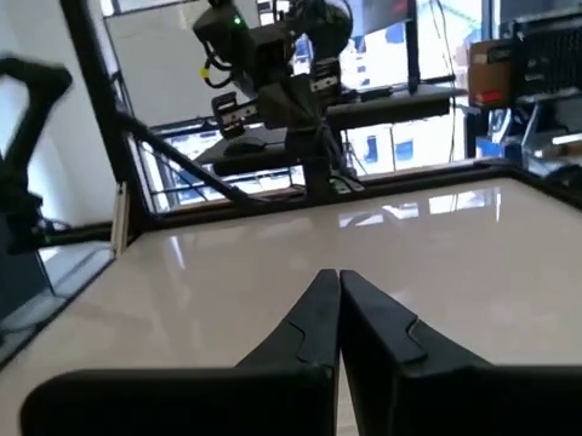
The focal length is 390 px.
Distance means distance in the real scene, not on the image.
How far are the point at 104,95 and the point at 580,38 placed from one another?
7.787 feet

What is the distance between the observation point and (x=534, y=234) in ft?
1.649

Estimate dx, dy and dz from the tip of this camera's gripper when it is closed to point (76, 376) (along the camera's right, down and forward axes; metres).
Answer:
(-0.033, -0.005, -0.073)

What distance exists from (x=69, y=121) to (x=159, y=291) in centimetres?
317.9

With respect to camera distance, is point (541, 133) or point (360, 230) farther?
point (541, 133)

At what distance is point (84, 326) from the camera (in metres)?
0.484

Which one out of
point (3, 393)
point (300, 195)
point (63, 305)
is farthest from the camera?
point (300, 195)

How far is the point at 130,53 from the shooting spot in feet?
9.056

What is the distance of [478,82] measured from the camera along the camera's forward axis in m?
2.167

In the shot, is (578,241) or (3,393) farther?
(578,241)

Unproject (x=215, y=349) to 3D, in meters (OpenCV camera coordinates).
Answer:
(-0.076, 0.132, 0.397)

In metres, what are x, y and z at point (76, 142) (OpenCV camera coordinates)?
(-1.735, -0.615, 3.238)

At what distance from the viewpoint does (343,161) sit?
0.773 m

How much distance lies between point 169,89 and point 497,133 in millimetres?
2438

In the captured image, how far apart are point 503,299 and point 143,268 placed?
504 millimetres

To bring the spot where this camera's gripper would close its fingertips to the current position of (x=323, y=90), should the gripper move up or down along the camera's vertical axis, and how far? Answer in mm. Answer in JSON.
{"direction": "up", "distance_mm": 194}

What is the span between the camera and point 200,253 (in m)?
0.637

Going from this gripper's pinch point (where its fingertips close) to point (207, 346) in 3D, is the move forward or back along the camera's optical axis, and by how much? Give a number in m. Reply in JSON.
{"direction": "forward", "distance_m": 0.294}

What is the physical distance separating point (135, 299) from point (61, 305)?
116mm

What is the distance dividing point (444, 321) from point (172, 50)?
111.63 inches

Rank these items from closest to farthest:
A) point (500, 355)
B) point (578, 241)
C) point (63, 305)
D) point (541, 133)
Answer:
1. point (500, 355)
2. point (578, 241)
3. point (63, 305)
4. point (541, 133)

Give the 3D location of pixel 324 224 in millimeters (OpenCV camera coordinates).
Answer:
(57, 11, 664)

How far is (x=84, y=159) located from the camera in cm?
330.8

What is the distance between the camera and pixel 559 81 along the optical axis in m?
2.101

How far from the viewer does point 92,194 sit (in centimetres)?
344.4

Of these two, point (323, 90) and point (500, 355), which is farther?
point (323, 90)

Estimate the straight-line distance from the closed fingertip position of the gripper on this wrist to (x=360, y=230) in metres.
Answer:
0.516
